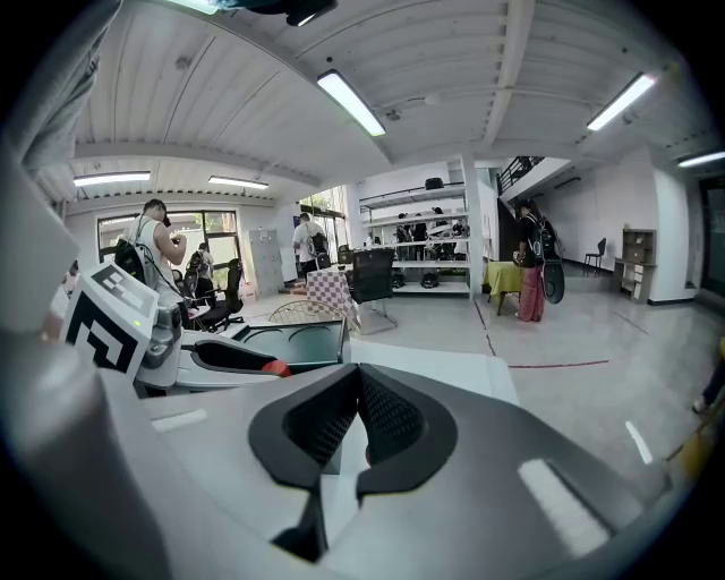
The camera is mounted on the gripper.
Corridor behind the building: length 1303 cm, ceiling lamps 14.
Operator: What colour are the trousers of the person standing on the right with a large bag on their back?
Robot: Pinkish red
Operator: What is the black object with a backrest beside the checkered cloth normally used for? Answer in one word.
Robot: Sitting
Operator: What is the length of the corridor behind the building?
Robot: The corridor behind the building is 1303 cm long.
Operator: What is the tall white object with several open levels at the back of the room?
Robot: It is a shelving unit.
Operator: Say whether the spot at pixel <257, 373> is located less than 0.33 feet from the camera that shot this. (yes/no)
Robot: no
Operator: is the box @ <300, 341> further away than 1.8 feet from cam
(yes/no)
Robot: no
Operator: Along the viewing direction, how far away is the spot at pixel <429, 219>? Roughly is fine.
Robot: Depth: 9 feet.
